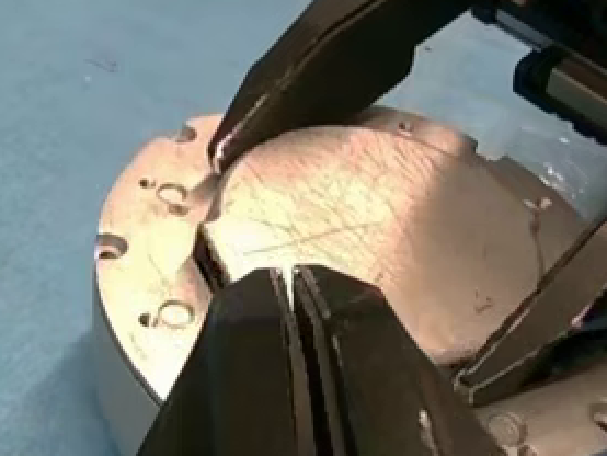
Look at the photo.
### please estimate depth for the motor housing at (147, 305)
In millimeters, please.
132 millimeters.

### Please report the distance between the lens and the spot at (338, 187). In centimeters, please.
It's roughly 14.7 centimeters from the lens.

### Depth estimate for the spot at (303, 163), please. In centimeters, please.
I'd estimate 15.0 centimeters.

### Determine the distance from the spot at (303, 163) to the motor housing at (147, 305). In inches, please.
They're about 1.5 inches apart.

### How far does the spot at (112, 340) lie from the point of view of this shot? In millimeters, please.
About 130 millimeters.

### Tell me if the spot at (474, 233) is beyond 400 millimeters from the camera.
no

